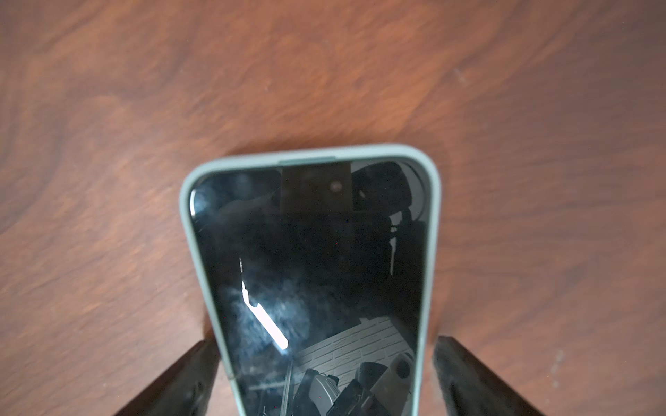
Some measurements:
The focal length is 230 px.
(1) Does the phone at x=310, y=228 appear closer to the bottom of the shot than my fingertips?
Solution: No.
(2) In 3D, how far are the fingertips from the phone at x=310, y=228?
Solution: Close to 2.0in.
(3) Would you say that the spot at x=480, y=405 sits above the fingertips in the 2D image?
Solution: No.
